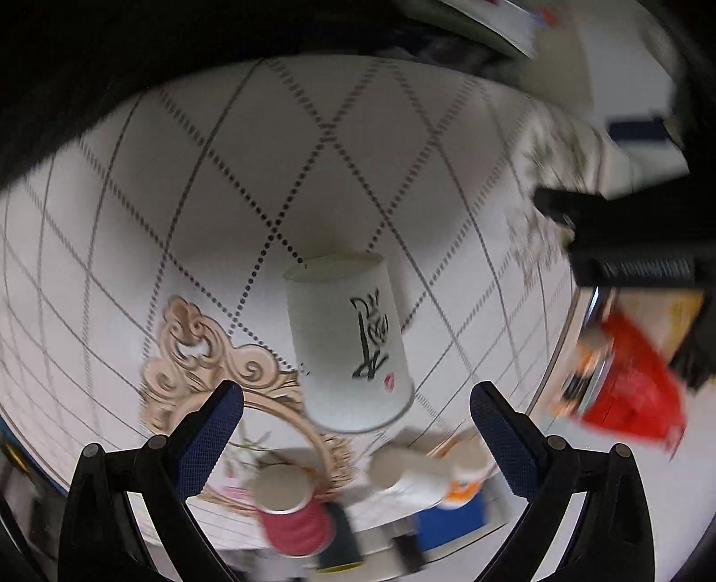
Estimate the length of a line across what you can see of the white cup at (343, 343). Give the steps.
Real size ≈ 5.7 cm
Endpoints: (295, 352), (400, 334)
Size in the image = √((400 − 295)² + (352 − 334)²) = 107 px
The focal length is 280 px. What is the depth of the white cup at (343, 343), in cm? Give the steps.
Distance = focal length × real size / size in the image = 280 × 5.7 / 107 = 14.9 cm
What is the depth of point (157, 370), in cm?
16.8
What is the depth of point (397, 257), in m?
0.184
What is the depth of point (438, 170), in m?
0.163
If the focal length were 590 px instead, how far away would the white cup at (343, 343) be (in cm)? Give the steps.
Distance = focal length × real size / size in the image = 590 × 5.7 / 107 = 31.4 cm
